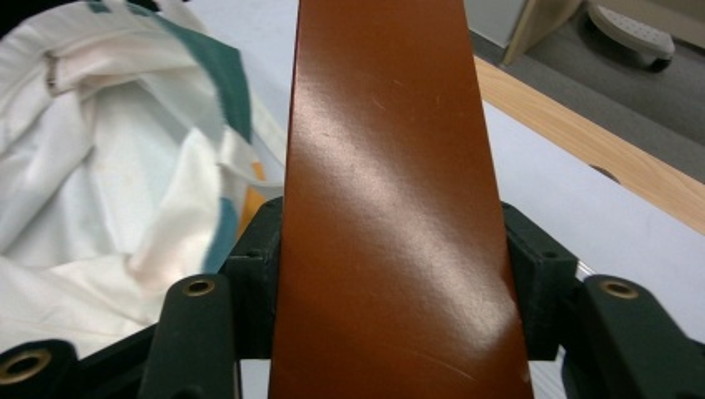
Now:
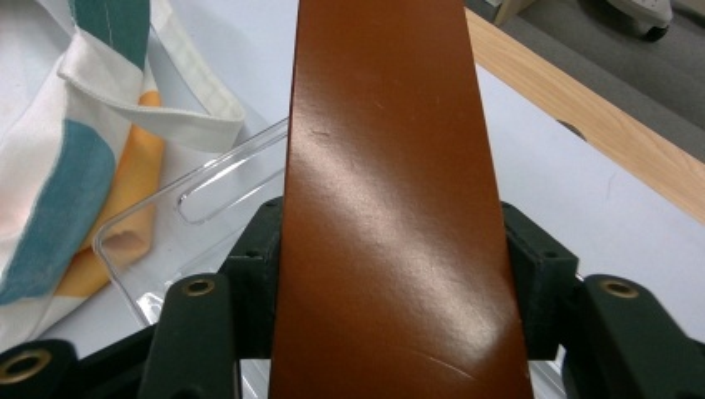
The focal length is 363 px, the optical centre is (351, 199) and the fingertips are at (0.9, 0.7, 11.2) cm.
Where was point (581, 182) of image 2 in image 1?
[621, 221]
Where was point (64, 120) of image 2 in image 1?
[220, 198]
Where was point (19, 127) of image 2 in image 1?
[167, 200]
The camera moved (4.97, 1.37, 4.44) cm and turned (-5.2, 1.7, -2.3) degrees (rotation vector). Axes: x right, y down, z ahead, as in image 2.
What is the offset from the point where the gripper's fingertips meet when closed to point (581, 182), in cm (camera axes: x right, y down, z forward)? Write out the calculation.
Same point in image 1: (621, 221)
Lens distortion: small, but there's too little parallax to triangulate reliably
Depth ≈ 28.2 cm
Right of the camera = (x - centre x) * depth / focal length = (581 - 351) * 28.2 / 363 = 17.9 cm
Down from the camera = (y - centre y) * depth / focal length = (182 - 199) * 28.2 / 363 = -1.3 cm
Offset = (right, down, depth) - fingertips = (17.9, -1.3, 28.2) - (0.9, 0.7, 11.2) = (17.0, -2.0, 17.0) cm
Between the fingers? no
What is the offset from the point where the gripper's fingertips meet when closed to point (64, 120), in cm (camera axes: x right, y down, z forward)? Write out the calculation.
Same point in image 1: (220, 198)
Lens distortion: small
With the camera's turn undone = (220, 198) rotated by (5.2, -1.7, 2.3) degrees = (208, 159)
Disparity in x = 208 - 64 = 144 px
Pixels from centre = 208 - 351 = -143 px
Depth = (focal length * move right - pixels from centre * move ahead) / disparity = (363 * 4.97 - (-143) * 4.44) / 144 = (1804.11 - (-634.92)) / 144 = 2439.03 / 144 = 16.9 cm
Right of the camera ≈ -13.6 cm
Down from the camera ≈ -3.7 cm
Offset = (right, down, depth) - fingertips = (-13.6, -3.7, 16.9) - (0.9, 0.7, 11.2) = (-14.5, -4.4, 5.7) cm
Between the fingers? no
